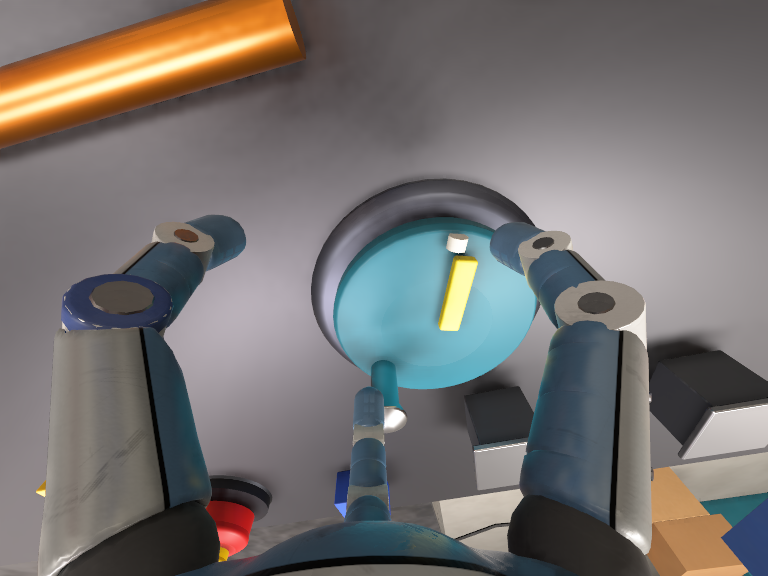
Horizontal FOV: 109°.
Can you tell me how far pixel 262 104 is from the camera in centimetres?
15.5

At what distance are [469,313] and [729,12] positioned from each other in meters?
0.206

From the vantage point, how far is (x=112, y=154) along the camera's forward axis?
0.165m

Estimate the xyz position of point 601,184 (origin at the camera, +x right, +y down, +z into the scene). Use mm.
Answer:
(147, -70, 187)

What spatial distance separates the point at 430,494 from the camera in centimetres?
42.3

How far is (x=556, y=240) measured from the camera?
0.305ft

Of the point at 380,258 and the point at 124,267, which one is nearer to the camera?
the point at 124,267

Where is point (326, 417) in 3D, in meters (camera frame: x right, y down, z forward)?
(-0.065, 0.145, 0.310)

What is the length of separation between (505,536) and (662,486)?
1664mm

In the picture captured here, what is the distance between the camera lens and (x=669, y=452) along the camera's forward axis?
385 mm

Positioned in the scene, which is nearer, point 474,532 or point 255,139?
point 255,139

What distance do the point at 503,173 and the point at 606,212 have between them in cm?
8.5

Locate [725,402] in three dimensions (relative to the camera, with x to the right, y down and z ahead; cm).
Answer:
(29.5, 9.9, 23.8)

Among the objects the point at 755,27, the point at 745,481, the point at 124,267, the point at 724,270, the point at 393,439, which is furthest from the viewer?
the point at 745,481

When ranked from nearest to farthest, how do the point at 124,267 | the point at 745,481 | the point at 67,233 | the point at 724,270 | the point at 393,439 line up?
the point at 124,267
the point at 67,233
the point at 724,270
the point at 393,439
the point at 745,481

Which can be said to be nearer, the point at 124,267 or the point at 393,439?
the point at 124,267

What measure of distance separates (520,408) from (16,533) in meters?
0.777

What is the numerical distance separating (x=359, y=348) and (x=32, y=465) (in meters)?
0.460

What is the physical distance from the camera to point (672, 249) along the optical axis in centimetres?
21.5

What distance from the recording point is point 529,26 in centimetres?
14.3

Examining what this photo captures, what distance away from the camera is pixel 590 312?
0.066 m

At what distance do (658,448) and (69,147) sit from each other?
0.673 meters

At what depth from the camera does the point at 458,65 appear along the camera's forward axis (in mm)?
150
